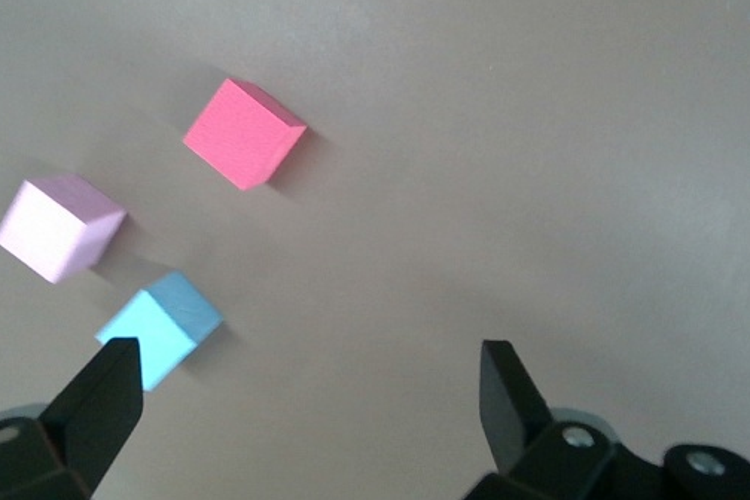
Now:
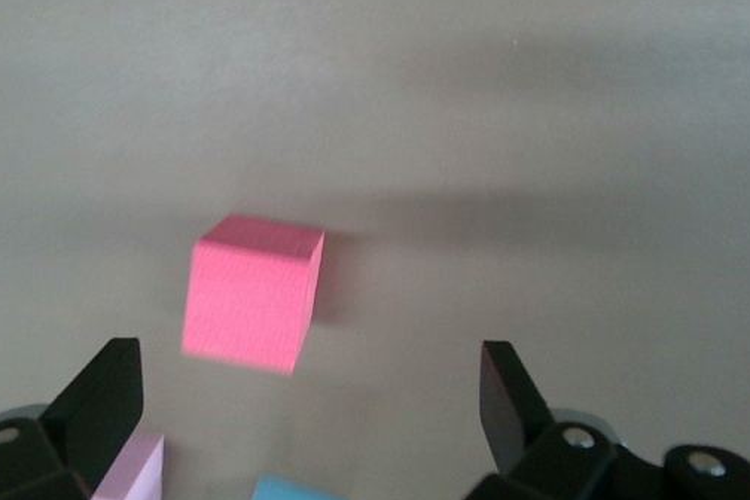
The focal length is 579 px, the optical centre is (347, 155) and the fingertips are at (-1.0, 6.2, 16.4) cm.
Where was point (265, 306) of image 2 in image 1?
[248, 141]
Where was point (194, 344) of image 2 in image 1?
[189, 139]
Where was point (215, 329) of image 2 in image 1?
[210, 136]
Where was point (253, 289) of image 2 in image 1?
[247, 127]
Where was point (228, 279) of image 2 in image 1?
[235, 111]
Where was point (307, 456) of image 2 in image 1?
[213, 272]
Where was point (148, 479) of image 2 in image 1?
[104, 226]
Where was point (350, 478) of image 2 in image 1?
[233, 303]
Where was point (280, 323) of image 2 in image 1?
[252, 155]
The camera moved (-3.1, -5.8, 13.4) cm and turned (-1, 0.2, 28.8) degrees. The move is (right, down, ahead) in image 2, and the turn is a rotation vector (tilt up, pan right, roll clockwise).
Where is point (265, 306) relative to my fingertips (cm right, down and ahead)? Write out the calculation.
In image 1: (248, 141)
Lens distortion: small
Corrected for the turn = (248, 141) rotated by (1, -0.2, -28.8) degrees = (249, 181)
Shift in y = 181 - 306 = -125 px
Pixels from centre = 181 - 155 = 26 px
Depth = (focal length * move down - pixels from centre * move ahead) / shift = (579 * (-5.8) - 26 * 13.4) / (-125) = (-3358.2 - 348.4) / (-125) = -3706.6 / (-125) = 29.7 cm
Right of the camera = (x - centre x) * depth / focal length = (265 - 347) * 29.7 / 579 = -4.2 cm
Down from the camera = (y - centre y) * depth / focal length = (306 - 155) * 29.7 / 579 = 7.7 cm
Offset = (right, down, depth) - fingertips = (-4.2, 7.7, 29.7) - (-1.0, 6.2, 16.4) = (-3.2, 1.5, 13.3) cm
Would closing now pinch that exact spot? no
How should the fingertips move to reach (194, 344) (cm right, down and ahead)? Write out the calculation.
In image 1: (189, 139)
Lens distortion: small
Corrected for the turn = (189, 139) rotated by (1, -0.2, -28.8) degrees = (196, 208)
Shift in y = 208 - 344 = -136 px
Pixels from centre = 208 - 155 = 53 px
Depth = (focal length * move down - pixels from centre * move ahead) / shift = (579 * (-5.8) - 53 * 13.4) / (-136) = (-3358.2 - 710.2) / (-136) = -4068.4 / (-136) = 29.9 cm
Right of the camera = (x - centre x) * depth / focal length = (194 - 347) * 29.9 / 579 = -7.9 cm
Down from the camera = (y - centre y) * depth / focal length = (344 - 155) * 29.9 / 579 = 9.8 cm
Offset = (right, down, depth) - fingertips = (-7.9, 9.8, 29.9) - (-1.0, 6.2, 16.4) = (-6.9, 3.6, 13.5) cm
Would closing now pinch that exact spot? no
